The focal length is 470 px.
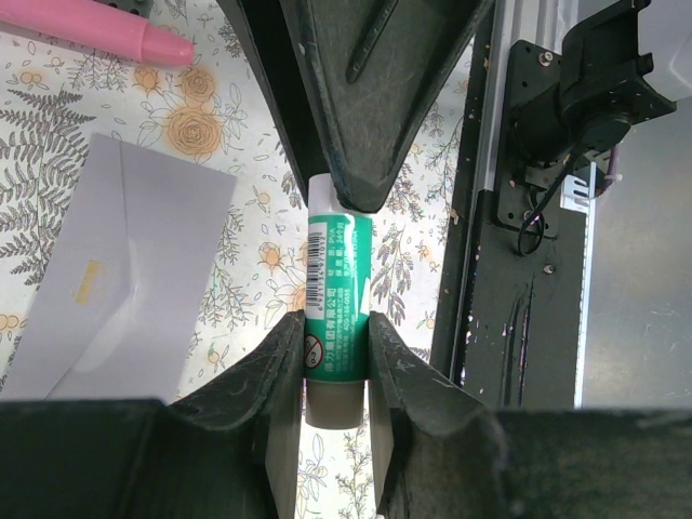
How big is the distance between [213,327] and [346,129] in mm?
267

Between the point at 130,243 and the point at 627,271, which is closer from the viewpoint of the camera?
the point at 130,243

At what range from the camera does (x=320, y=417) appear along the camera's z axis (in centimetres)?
13.2

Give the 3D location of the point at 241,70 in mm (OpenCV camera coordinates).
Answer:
(-89, -160, 394)

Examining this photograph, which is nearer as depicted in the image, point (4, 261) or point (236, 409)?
point (236, 409)

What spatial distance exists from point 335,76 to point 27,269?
30.7 cm

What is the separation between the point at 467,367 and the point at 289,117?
12.80 inches

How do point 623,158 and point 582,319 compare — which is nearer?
point 582,319

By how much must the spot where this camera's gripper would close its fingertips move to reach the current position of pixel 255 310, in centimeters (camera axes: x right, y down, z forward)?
(-6.8, 2.0, 21.7)

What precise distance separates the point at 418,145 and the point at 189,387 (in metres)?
0.29

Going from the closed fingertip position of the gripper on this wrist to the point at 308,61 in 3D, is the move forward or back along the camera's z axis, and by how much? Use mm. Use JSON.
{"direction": "back", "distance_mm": 32}

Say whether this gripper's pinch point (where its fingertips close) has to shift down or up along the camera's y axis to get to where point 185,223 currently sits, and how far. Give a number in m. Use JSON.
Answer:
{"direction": "up", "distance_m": 0.049}

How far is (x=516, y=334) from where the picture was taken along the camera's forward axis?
42.8 centimetres

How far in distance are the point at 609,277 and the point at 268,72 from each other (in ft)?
1.46

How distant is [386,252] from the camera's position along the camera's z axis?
0.41m

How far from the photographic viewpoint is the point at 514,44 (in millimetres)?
479

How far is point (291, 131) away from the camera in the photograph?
0.14 metres

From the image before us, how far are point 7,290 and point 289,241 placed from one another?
0.20 metres

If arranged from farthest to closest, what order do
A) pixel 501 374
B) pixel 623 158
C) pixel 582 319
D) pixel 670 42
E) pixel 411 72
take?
pixel 623 158 > pixel 582 319 > pixel 501 374 > pixel 670 42 > pixel 411 72

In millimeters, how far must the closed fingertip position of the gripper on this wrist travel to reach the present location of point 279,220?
245

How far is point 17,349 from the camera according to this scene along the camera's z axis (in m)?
0.31

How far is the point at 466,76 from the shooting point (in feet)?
1.51

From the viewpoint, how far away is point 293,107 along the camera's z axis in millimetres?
145

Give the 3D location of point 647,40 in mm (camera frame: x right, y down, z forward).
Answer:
(202, -147, 312)

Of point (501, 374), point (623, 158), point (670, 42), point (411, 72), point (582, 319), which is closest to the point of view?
point (411, 72)

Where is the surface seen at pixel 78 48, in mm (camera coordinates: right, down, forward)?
(-208, -165, 358)

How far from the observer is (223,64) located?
391 mm
